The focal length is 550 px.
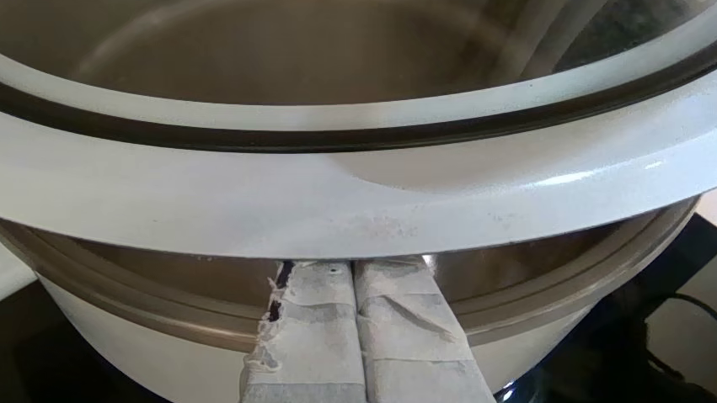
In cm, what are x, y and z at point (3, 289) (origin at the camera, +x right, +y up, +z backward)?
(-12.6, -3.1, -18.0)

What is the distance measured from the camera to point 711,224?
333mm

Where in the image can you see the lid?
[297, 198]

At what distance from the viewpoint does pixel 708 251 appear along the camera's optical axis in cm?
32.0

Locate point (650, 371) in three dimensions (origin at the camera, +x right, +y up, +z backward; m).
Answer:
(0.138, -0.082, -0.273)

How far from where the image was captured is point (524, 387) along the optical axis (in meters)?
0.265

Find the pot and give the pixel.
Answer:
(136, 351)

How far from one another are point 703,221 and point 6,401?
38.1cm

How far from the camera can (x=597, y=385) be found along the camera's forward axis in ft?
0.877

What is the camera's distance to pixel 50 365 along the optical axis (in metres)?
0.243

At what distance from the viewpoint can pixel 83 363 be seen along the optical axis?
246 millimetres

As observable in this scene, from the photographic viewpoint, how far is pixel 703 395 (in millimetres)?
268

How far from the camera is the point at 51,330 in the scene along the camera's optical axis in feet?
0.836
